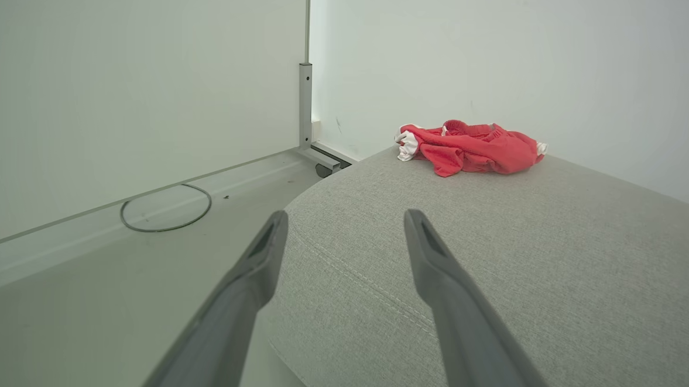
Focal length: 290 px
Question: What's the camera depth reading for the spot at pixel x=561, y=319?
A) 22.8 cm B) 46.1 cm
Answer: A

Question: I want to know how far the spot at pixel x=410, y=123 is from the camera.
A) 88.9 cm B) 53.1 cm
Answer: A

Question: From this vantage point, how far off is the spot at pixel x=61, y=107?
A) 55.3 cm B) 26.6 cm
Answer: A

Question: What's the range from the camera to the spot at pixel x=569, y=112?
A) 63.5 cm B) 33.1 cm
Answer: A

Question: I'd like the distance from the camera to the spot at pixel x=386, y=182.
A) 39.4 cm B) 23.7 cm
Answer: A

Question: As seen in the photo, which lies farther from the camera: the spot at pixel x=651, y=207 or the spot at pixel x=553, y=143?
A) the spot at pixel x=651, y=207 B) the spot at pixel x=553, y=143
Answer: B

